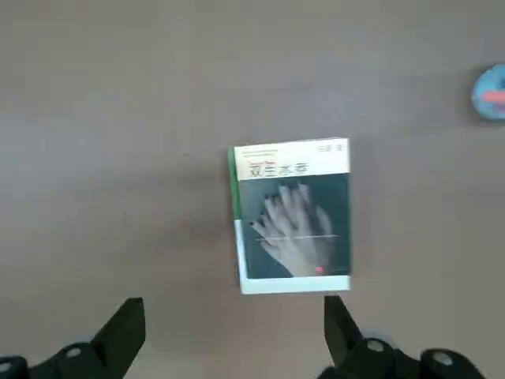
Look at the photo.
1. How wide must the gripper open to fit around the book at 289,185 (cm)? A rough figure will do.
18 centimeters.
